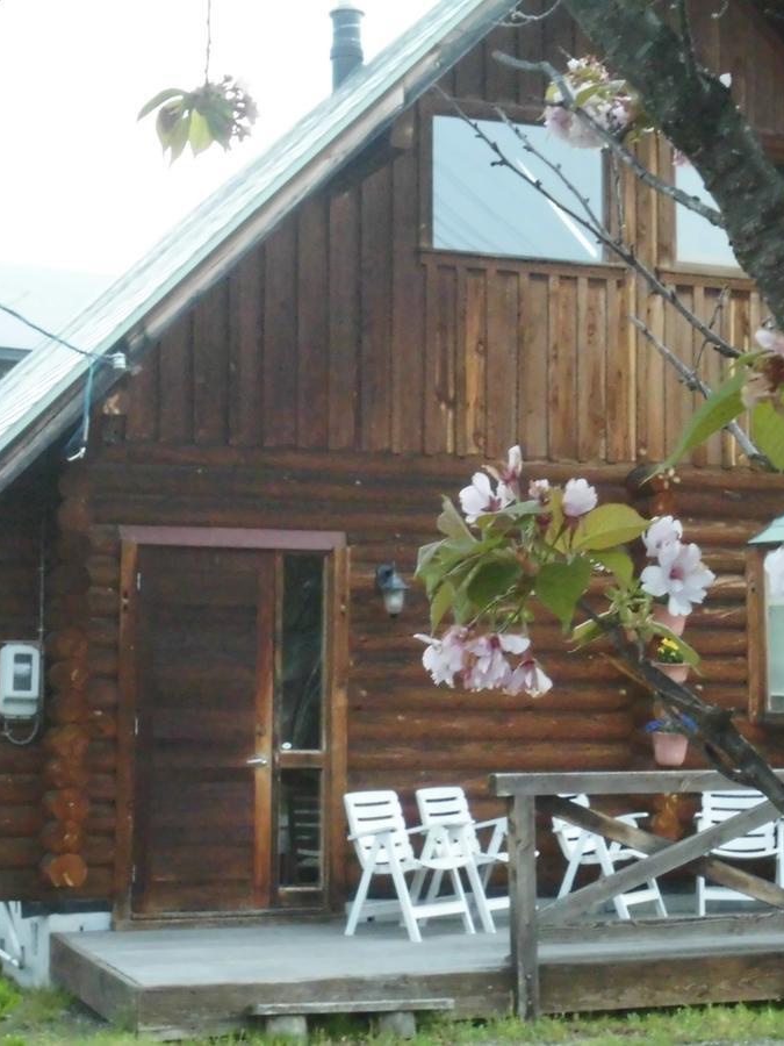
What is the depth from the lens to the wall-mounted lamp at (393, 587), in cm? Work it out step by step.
Edge pixels: (383, 564), (399, 615)
Actual span parallel to the image plane ≈ 30.1 cm
Apparent span = √((399 − 383)² + (615 − 564)²) = 53 px
Focal length ≈ 1900 px
Depth = focal length × actual span ÷ apparent span = 1900 × 30.1 ÷ 53 = 1079.1 cm
